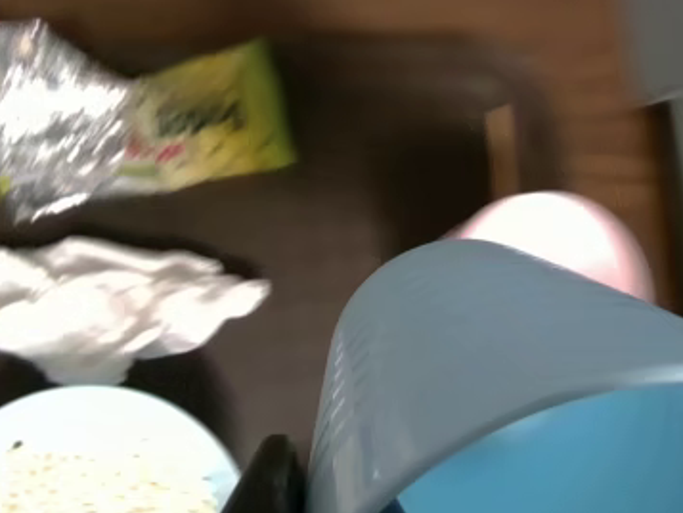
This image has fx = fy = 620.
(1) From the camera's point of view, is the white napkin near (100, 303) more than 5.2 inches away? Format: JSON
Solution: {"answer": true}
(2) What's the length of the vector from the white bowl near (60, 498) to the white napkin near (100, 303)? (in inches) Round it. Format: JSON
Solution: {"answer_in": 3}
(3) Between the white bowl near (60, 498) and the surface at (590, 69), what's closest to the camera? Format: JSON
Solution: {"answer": "white bowl near (60, 498)"}
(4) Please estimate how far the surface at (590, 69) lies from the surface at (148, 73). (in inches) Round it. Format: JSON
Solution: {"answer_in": 9}
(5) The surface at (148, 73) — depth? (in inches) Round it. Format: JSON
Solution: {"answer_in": 11}
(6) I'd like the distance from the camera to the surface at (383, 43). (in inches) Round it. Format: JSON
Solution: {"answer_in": 12}
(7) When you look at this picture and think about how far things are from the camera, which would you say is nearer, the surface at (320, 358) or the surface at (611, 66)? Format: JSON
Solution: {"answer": "surface at (320, 358)"}
